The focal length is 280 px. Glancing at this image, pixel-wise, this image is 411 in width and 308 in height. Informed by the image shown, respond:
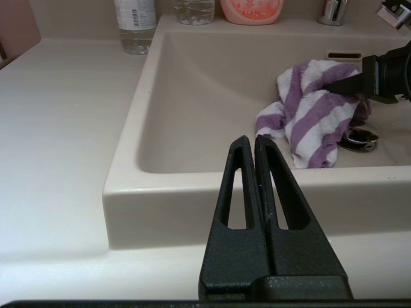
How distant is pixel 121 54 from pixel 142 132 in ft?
1.054

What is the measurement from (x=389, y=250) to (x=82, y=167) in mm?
258

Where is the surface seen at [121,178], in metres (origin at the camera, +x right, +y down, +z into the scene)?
(-0.049, 0.014, 0.166)

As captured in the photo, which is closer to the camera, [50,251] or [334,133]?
[50,251]

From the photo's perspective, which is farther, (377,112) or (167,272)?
(377,112)

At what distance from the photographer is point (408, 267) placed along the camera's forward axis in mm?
175

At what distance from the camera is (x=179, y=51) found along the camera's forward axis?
424 millimetres

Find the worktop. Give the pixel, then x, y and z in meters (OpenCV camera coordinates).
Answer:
[39, 128], at (-0.177, -0.026, 0.311)

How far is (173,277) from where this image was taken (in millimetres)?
175

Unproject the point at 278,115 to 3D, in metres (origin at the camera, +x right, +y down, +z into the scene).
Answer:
(0.106, -0.056, 0.404)

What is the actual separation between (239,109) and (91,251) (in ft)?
0.999

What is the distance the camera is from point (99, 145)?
286 millimetres

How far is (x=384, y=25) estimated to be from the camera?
1.585 ft

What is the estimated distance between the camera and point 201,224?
0.587 ft

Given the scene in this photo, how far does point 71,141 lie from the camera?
291 mm

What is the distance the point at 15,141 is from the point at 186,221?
0.721 ft

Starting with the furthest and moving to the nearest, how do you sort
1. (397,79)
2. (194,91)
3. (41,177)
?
(194,91), (397,79), (41,177)

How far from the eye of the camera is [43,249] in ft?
0.652
